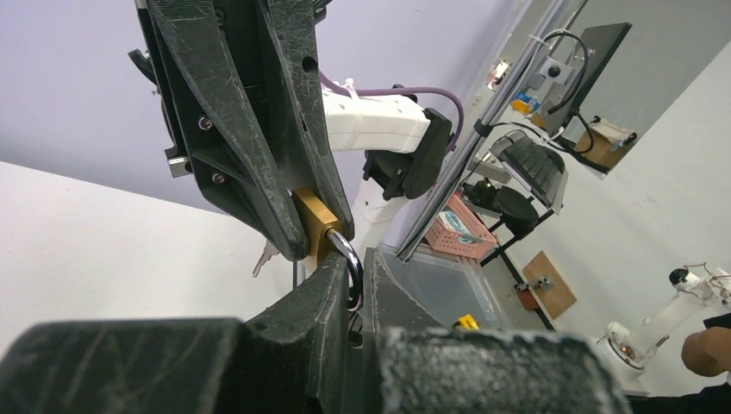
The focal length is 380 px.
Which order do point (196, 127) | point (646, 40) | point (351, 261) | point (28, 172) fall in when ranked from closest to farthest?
point (351, 261), point (196, 127), point (28, 172), point (646, 40)

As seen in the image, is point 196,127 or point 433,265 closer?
point 196,127

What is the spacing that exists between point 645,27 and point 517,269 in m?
1.858

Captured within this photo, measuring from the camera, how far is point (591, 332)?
2289mm

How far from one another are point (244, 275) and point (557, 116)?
66.8 centimetres

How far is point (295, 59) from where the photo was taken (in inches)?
6.51

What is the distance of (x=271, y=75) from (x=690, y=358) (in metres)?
1.137

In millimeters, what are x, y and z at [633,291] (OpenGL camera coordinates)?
(1515, -466, -2134)

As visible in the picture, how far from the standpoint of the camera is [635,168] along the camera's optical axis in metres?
2.299

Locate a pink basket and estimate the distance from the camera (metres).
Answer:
[459,231], 1.142 metres

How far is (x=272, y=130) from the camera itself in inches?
7.25

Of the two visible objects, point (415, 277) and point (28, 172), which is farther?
point (415, 277)

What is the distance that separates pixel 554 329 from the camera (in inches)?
98.61

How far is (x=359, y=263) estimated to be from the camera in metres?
0.122

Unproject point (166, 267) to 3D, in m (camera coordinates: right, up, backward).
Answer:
(-0.368, -0.102, -0.671)

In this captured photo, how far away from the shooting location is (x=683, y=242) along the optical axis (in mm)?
1968

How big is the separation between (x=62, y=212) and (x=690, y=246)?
257.3 centimetres

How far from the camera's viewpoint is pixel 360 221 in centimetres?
54.2
